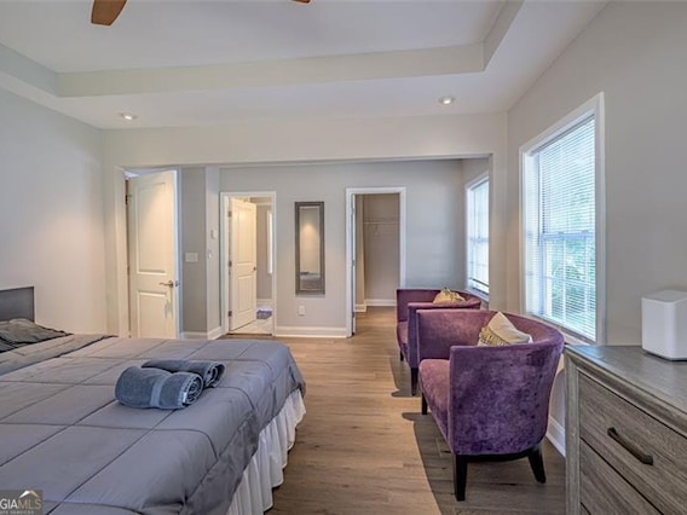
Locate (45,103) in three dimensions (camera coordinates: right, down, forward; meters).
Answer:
(-2.48, -1.29, 3.02)

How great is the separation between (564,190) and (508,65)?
92cm

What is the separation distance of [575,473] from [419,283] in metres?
3.79

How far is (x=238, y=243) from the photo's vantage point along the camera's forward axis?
5599 millimetres

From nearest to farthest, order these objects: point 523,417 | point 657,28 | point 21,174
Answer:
point 657,28, point 523,417, point 21,174

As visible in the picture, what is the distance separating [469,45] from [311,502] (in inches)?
118

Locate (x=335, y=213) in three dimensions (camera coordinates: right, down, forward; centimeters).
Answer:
(-11, -63, 504)

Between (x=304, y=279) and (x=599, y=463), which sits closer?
(x=599, y=463)

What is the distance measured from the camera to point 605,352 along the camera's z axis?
1.26 meters

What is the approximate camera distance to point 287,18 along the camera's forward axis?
2.16 metres

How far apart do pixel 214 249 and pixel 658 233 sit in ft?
15.8

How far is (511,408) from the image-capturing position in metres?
1.81

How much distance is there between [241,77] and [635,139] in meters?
2.54

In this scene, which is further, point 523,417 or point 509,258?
point 509,258

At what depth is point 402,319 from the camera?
4019mm

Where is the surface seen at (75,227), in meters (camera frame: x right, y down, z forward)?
(-2.51, -0.28, 3.39)

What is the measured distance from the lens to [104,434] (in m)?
1.22

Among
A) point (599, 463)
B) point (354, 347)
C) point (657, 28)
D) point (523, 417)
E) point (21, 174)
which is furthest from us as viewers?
point (354, 347)

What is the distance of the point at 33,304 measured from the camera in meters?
2.93

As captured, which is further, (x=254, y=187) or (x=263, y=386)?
(x=254, y=187)

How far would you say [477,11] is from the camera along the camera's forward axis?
206cm

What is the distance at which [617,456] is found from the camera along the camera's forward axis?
1.05 meters

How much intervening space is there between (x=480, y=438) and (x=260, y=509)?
114 cm
